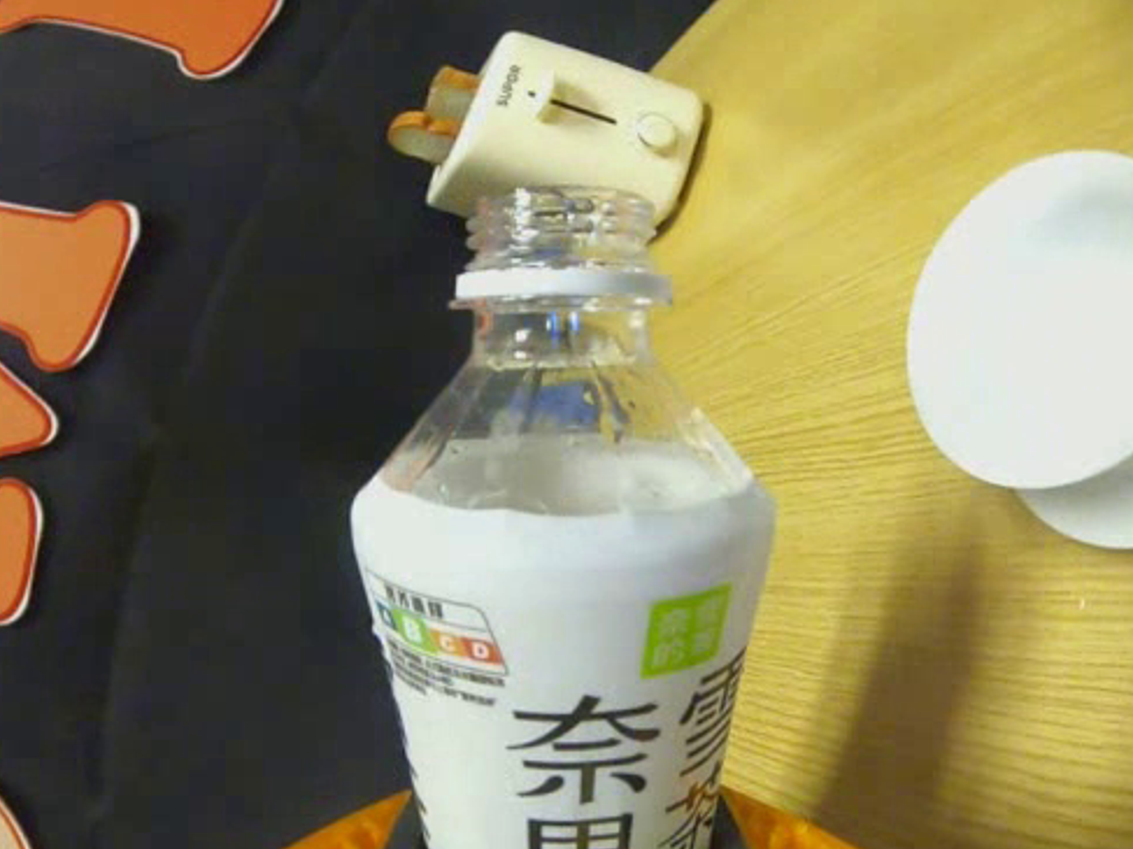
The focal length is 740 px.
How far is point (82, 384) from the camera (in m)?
0.479
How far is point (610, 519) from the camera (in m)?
0.078
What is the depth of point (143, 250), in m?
0.498
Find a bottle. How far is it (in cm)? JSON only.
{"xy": [566, 517], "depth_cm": 7.8}
